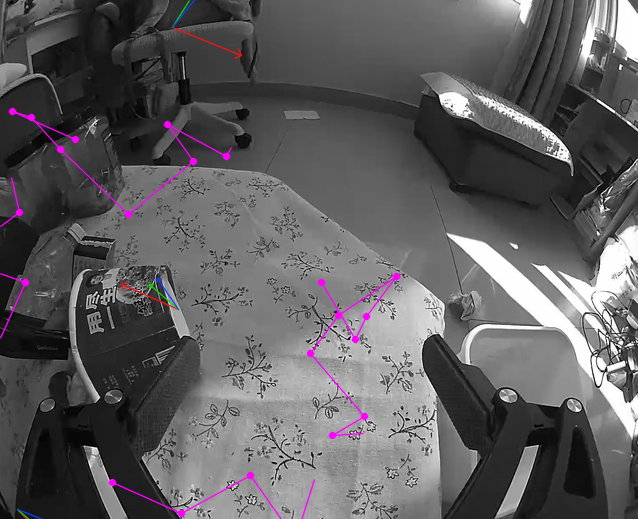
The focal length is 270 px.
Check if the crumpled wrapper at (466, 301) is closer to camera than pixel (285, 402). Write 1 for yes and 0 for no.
0
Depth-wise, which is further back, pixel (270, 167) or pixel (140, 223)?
pixel (270, 167)
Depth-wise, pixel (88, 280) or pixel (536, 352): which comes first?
pixel (88, 280)
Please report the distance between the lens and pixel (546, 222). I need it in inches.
about 38 in
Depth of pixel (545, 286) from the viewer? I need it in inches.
about 27 in
